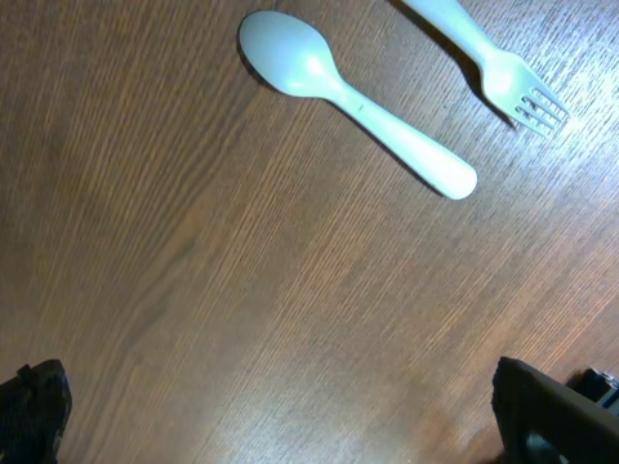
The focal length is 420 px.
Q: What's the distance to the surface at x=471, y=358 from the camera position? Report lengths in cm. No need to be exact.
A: 32 centimeters
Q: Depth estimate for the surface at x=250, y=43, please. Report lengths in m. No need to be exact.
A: 0.21 meters
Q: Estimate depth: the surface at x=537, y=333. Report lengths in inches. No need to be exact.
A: 13 inches
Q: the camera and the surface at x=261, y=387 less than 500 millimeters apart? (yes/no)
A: Yes
